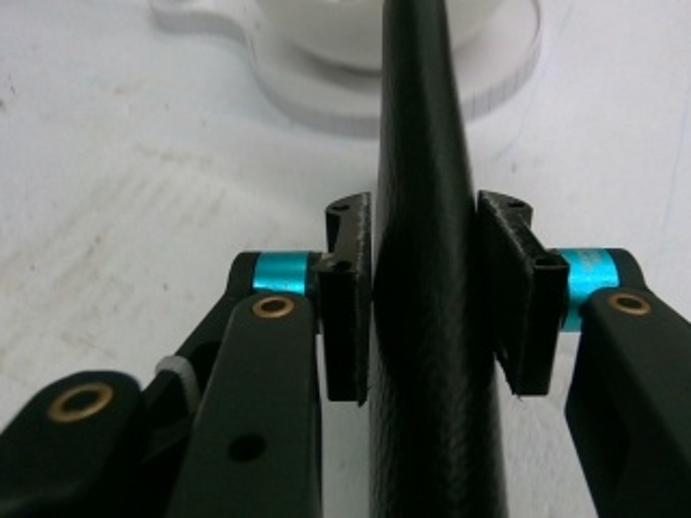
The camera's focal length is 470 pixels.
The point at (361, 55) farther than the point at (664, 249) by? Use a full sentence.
Along the optical axis, the point at (361, 55) lies beyond the point at (664, 249) by 3.9 centimeters.

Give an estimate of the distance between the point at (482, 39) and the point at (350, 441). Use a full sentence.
distance from the point at (482, 39) to the point at (350, 441) is roughly 21.2 centimeters

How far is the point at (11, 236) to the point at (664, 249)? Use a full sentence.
The point at (11, 236) and the point at (664, 249) are 29.3 centimeters apart.

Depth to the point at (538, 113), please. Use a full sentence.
The distance between the camera and the point at (538, 113) comes out to 22.7 centimeters.

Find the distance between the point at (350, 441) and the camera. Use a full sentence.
The point at (350, 441) lies at roughly 15.9 centimeters from the camera.

